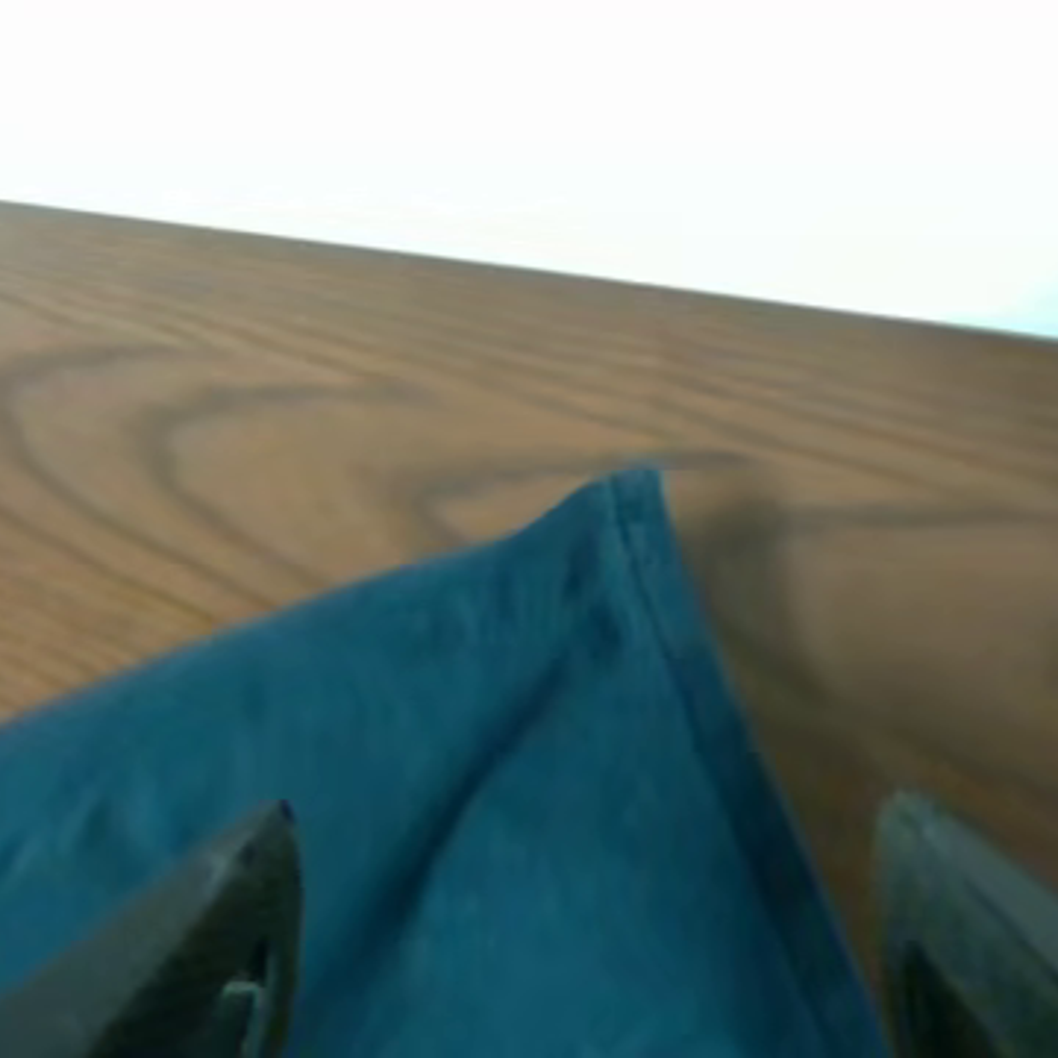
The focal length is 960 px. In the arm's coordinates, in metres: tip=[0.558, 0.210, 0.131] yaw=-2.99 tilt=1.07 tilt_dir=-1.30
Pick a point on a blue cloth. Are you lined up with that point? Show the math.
Blue cloth: pixel (565, 900)
Going straight down, the gripper lands at: (710, 1052)
Gap right in the picture ≈ -0.032 m
Gap up in the picture ≈ 0.032 m
Picture right, in the arm's axes = (cos(yaw), sin(yaw)) = (cos(-2.99), sin(-2.99)) = (-0.989, -0.151)
Picture up, in the arm's axes = (-sin(yaw), cos(yaw)) = (0.151, -0.989)
Move = gap right * picture right + gap up * picture up = -0.032 * (-0.989, -0.151) + 0.032 * (0.151, -0.989) = (0.036, -0.027) m
New position = tip + move = (0.558, 0.210) + (0.036, -0.027) = (0.594, 0.183) m
Distance to move = sqrt(0.036^2 + (-0.027)^2) = 0.045 m
Lined up (within 0.02 m)? 0.045 >= 0.02, so no
